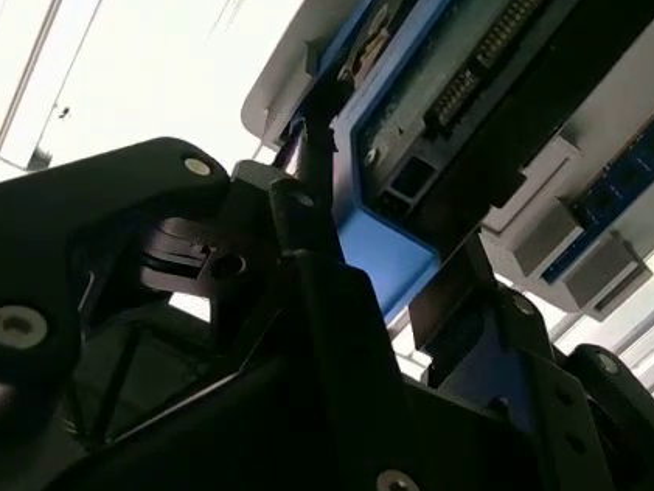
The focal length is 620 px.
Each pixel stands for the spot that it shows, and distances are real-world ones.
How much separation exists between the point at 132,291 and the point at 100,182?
2.2 centimetres

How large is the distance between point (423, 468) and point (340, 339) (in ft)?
0.064

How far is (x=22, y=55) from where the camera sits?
0.262 meters

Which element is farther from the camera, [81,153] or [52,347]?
[81,153]

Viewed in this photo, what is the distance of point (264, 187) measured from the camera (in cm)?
11.8

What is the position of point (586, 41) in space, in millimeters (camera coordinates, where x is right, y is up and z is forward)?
(45, 35, 105)

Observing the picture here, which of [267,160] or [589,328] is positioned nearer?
[267,160]

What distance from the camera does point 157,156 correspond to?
105 millimetres

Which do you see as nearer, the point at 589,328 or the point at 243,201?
the point at 243,201

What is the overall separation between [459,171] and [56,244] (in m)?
0.074

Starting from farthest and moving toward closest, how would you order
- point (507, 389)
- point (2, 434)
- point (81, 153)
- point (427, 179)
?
point (81, 153)
point (427, 179)
point (507, 389)
point (2, 434)

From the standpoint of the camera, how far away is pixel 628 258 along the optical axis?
288 millimetres

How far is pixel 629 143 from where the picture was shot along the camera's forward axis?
0.274 metres

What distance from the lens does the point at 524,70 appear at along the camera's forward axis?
0.355 ft

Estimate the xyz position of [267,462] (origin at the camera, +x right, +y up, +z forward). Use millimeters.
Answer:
(-6, -24, 69)

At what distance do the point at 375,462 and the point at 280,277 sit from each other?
36 mm

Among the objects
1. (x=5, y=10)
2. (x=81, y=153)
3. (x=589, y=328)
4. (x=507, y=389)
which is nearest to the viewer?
(x=507, y=389)

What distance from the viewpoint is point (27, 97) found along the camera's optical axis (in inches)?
10.69

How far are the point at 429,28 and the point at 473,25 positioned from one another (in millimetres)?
22

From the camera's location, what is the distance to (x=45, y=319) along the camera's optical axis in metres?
0.066

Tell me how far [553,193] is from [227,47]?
16.2 cm

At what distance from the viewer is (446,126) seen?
0.115 metres

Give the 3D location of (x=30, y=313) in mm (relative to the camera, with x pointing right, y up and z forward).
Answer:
(-32, -7, 66)
